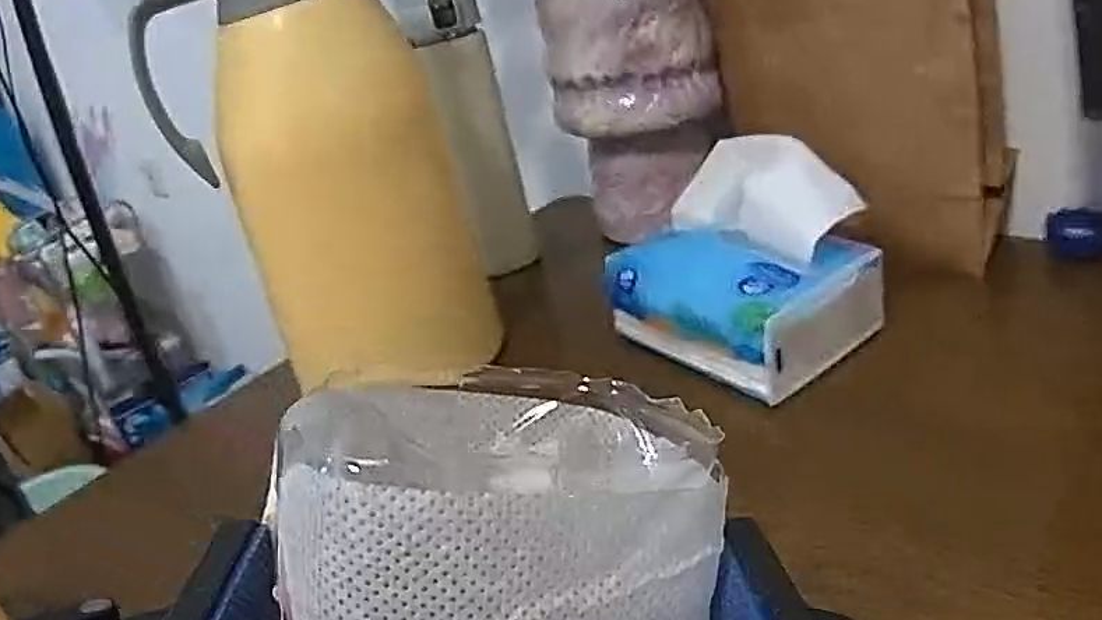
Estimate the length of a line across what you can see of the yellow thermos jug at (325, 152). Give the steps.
True size ≈ 12.6 cm
Edge pixels: (235, 200), (430, 97)
Size in the image = √((430 − 235)² + (200 − 97)²) = 221 px
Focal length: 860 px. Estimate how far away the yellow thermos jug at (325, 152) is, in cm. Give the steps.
Distance from the camera = focal length × true size ÷ size in the image = 860 × 12.6 ÷ 221 = 49.0 cm
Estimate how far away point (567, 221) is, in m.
0.743
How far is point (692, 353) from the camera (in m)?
0.464
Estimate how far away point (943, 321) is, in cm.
44.9
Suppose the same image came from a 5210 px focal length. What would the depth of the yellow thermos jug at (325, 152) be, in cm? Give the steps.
Distance from the camera = focal length × true size ÷ size in the image = 5210 × 12.6 ÷ 221 = 297.0 cm
